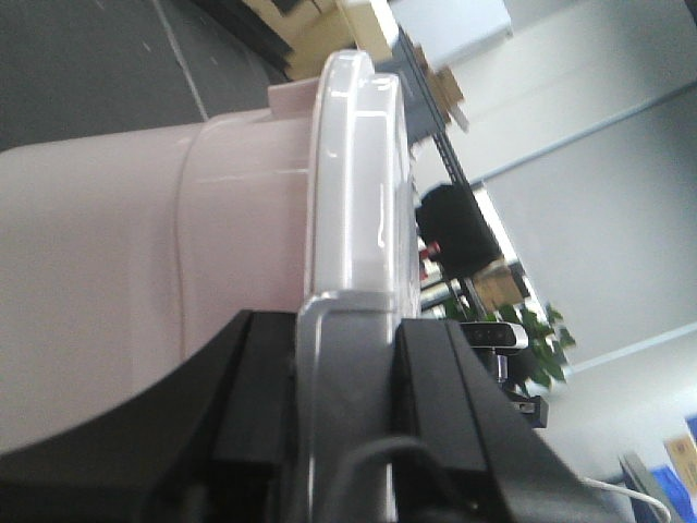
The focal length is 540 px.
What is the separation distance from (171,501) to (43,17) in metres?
0.720

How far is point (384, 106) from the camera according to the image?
13.4 centimetres

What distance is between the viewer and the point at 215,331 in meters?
0.146

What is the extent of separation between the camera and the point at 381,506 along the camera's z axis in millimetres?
103

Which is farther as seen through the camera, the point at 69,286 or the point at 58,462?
the point at 69,286

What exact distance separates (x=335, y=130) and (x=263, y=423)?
0.231 ft

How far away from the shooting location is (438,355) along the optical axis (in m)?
0.098

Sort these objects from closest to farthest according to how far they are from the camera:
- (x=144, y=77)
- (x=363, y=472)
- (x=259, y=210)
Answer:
(x=363, y=472)
(x=259, y=210)
(x=144, y=77)

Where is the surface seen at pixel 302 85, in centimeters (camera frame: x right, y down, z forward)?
(-1.0, -4.6, 16.4)

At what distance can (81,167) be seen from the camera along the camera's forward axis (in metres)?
0.178

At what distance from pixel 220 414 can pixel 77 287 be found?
4.09 inches

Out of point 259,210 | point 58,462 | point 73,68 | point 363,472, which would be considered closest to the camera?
point 58,462

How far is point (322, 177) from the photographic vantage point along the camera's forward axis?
119 mm

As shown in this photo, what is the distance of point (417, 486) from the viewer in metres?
0.080

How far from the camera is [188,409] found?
0.253ft

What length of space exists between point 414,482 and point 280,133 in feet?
0.353

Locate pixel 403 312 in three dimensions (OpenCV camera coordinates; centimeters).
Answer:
(1.4, 1.6, 11.2)

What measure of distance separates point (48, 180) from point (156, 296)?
59 millimetres

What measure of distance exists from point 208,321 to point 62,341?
0.051 meters

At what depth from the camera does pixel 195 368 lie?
0.294ft

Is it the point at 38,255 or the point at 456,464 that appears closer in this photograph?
the point at 456,464

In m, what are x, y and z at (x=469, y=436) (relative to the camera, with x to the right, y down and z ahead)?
(0.019, 0.029, 0.077)

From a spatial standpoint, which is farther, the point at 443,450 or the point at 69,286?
the point at 69,286
